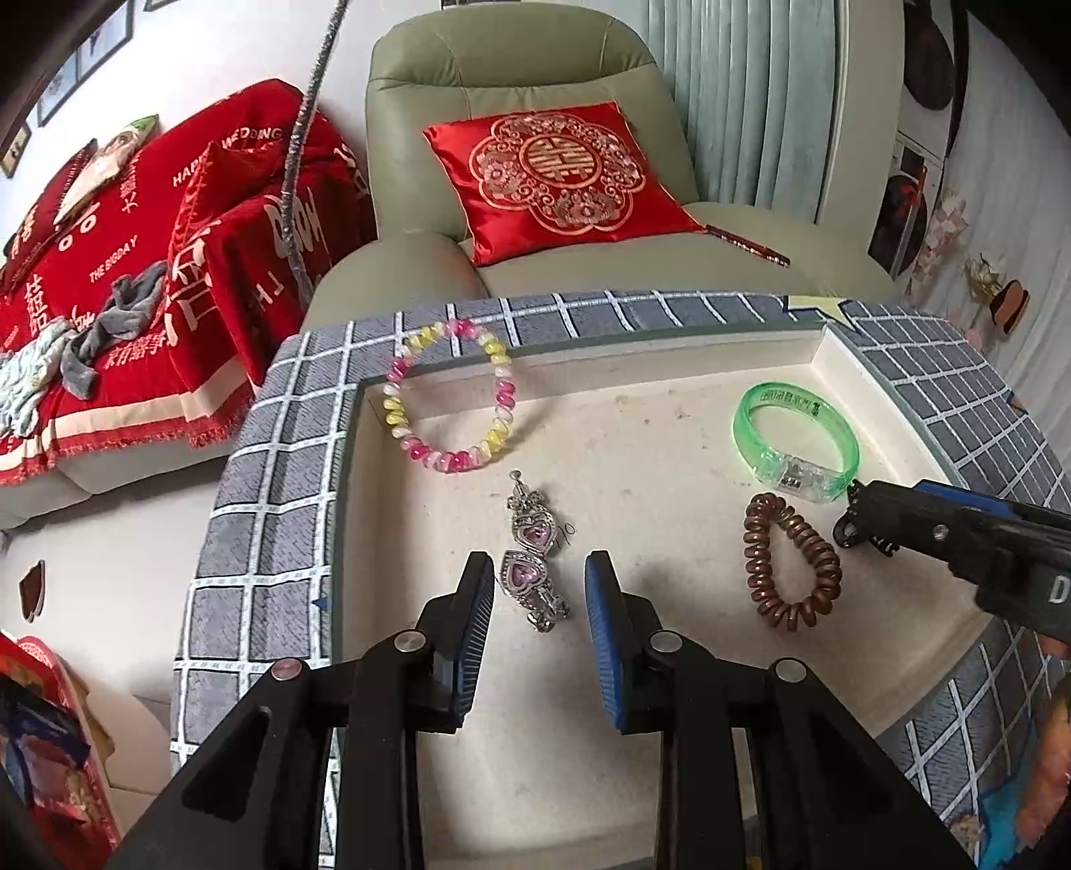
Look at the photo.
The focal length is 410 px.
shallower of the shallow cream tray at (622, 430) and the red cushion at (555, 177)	the shallow cream tray
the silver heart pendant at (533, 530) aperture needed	2 cm
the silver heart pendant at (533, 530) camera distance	16 cm
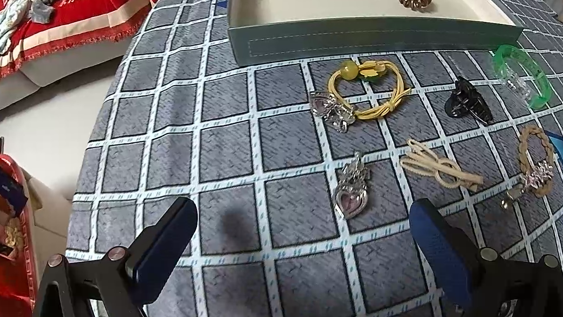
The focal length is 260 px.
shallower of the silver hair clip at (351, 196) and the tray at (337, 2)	the silver hair clip
